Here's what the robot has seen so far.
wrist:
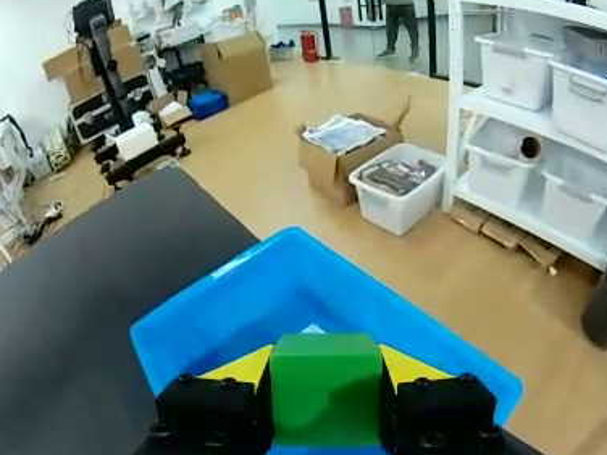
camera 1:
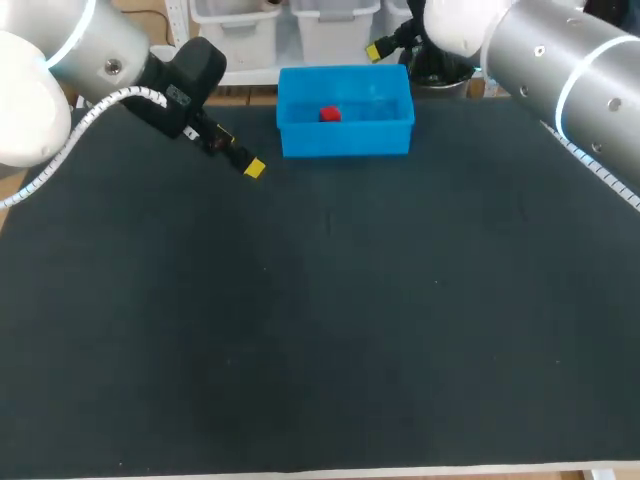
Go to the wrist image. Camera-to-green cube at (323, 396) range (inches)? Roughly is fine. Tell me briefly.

Approximately 4 inches.

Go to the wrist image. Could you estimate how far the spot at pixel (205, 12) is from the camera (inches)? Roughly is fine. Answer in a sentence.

I'd say 134 inches.

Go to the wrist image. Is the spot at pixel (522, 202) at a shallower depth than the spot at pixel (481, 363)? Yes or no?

No

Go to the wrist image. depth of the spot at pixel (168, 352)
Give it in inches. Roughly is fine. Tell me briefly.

Roughly 10 inches from the viewpoint.

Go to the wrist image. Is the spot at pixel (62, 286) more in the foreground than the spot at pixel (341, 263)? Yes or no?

No

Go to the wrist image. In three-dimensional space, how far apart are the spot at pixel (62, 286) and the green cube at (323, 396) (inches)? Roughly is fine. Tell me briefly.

Close to 18 inches.

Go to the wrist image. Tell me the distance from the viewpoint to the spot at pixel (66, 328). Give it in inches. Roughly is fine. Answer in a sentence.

I'd say 13 inches.

